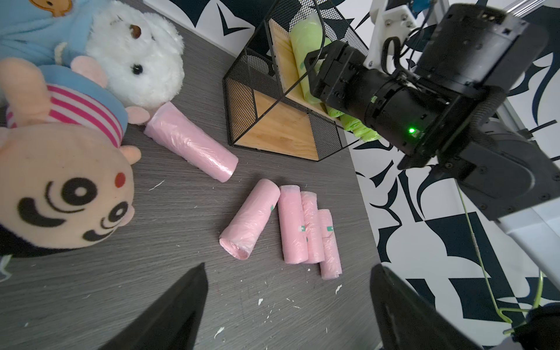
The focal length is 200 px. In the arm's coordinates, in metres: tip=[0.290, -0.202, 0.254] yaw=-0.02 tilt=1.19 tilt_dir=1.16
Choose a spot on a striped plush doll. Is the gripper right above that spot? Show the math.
Striped plush doll: at (61, 182)
Going straight down, the gripper lands at: (152, 291)
Gap right in the image: about -0.107 m
Gap up in the image: about 0.063 m
Image right, in the arm's axes = (cos(yaw), sin(yaw)) = (cos(-0.02), sin(-0.02)) = (1.000, -0.020)
Image up, in the arm's axes = (-sin(yaw), cos(yaw)) = (0.020, 1.000)
Move = gap right * image right + gap up * image up = -0.107 * (1.000, -0.020) + 0.063 * (0.020, 1.000) = (-0.106, 0.065) m
Goal = tip + move = (0.290, -0.202) + (-0.106, 0.065) = (0.184, -0.137) m
Distance to move = sqrt((-0.106)^2 + 0.065^2) = 0.124 m
Lined up (within 0.02 m)? 0.124 >= 0.02, so no
